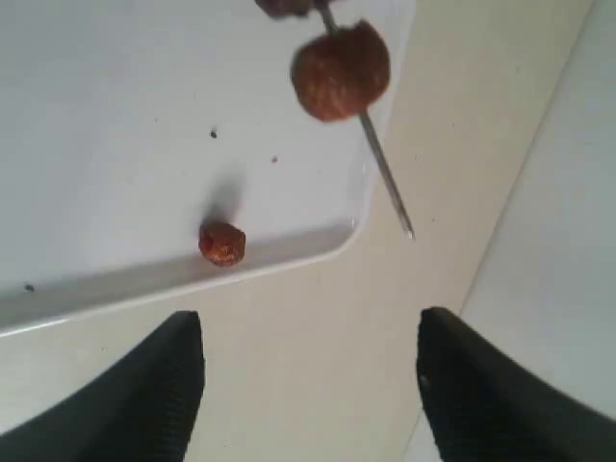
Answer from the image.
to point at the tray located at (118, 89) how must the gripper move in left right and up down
3.2 in to the left; 2.0 in up
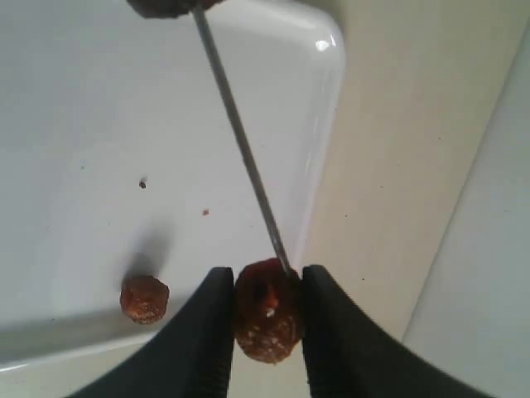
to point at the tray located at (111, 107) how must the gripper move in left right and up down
2.8 in to the left; 1.6 in up
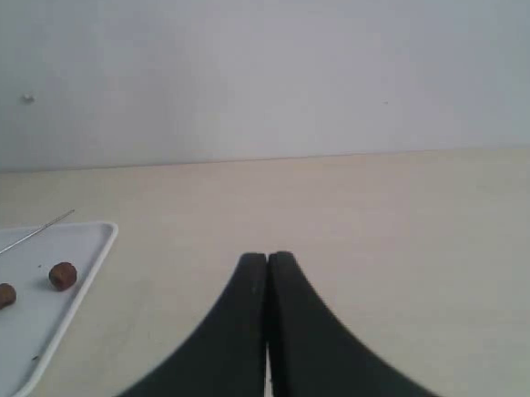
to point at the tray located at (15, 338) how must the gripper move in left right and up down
8.4 in to the left; 8.3 in down
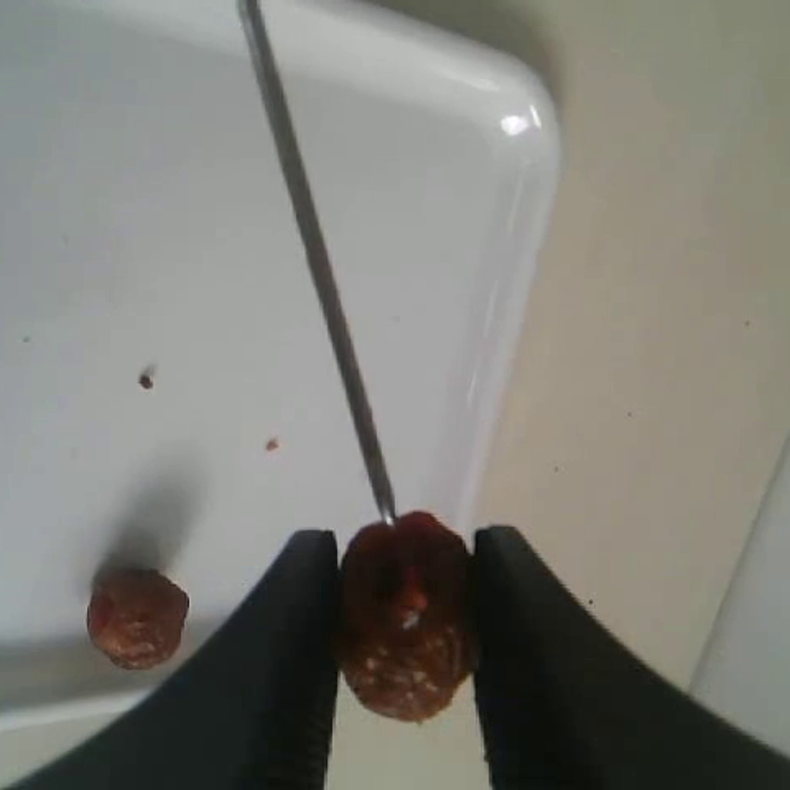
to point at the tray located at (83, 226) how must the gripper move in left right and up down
2.9 in to the left; 1.5 in up
